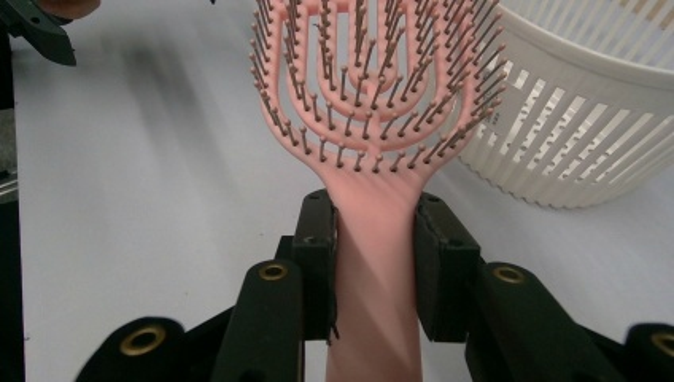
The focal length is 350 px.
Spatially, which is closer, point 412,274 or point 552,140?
point 412,274

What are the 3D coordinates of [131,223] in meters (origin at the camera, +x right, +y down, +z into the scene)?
(-0.127, 0.020, 0.213)

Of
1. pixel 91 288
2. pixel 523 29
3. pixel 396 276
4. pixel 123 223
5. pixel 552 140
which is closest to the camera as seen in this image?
pixel 396 276

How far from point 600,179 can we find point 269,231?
0.583ft

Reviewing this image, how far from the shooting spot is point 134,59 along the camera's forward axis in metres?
0.304

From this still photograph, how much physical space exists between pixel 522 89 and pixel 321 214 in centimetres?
11.9

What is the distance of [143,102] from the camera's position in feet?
0.894

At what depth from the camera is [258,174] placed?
22.7cm

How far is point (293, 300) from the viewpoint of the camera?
0.061m

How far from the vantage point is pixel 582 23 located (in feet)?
0.959

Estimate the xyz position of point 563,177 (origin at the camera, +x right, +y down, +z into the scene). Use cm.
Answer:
(11.7, -0.7, 17.6)

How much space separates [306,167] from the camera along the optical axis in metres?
0.227

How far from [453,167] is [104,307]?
0.715ft

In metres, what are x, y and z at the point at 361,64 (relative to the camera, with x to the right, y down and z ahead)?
(0.006, -0.030, 0.082)

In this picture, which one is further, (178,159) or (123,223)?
(178,159)

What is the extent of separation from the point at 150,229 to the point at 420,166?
0.186m

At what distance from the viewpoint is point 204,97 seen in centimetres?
27.1

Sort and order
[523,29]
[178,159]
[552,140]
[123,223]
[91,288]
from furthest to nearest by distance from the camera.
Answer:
1. [178,159]
2. [123,223]
3. [91,288]
4. [552,140]
5. [523,29]

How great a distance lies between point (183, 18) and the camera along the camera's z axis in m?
0.336

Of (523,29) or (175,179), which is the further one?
(175,179)

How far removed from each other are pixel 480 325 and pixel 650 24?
14.13 inches

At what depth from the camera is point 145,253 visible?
201 millimetres

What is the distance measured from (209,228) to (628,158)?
0.721 feet
